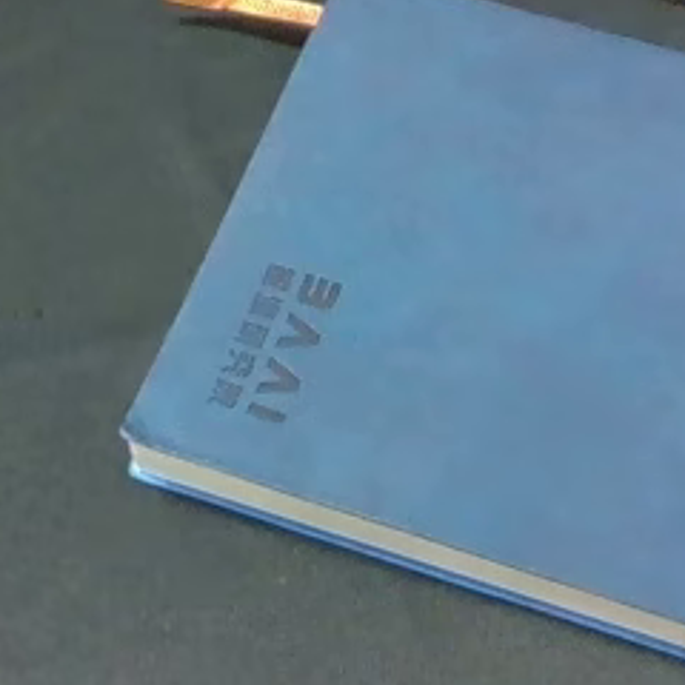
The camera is 34.8 cm above the table.
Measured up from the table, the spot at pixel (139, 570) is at 0.0 cm.
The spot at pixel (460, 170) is 1.8 cm above the table.
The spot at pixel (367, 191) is 1.9 cm above the table.
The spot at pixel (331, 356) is 2.0 cm above the table.
